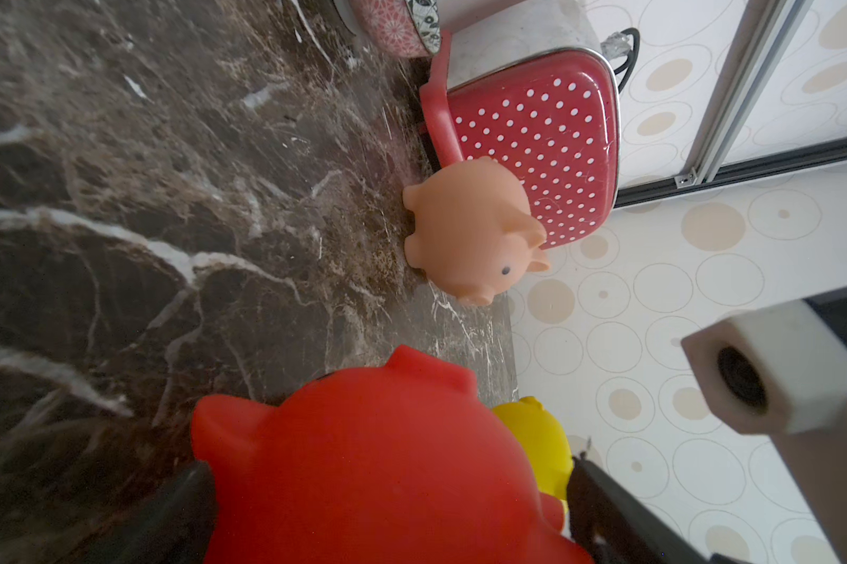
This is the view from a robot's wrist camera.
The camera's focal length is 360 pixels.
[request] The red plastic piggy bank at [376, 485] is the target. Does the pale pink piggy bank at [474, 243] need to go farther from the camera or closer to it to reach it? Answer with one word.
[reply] Closer.
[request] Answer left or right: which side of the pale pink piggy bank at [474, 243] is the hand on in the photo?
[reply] Left.
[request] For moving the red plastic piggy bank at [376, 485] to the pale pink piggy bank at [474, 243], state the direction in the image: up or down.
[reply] Up.
